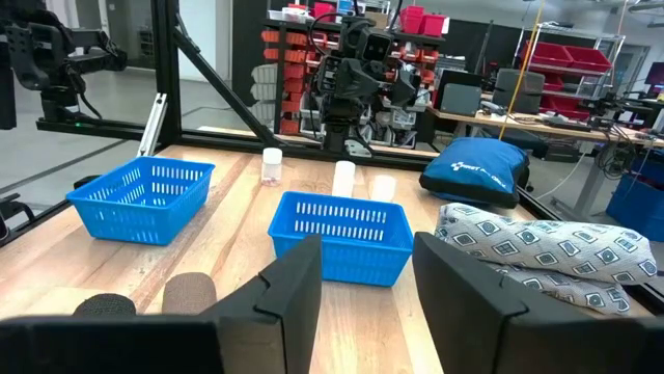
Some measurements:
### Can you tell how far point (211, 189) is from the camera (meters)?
Roughly 0.542 m.

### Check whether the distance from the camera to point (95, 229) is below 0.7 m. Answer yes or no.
Yes.

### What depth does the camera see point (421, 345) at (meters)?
Roughly 0.297 m.

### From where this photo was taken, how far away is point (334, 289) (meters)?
Roughly 0.354 m.

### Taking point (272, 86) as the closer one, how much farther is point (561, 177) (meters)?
Roughly 0.608 m.

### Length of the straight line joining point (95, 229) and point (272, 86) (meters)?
Roughly 2.611 m.

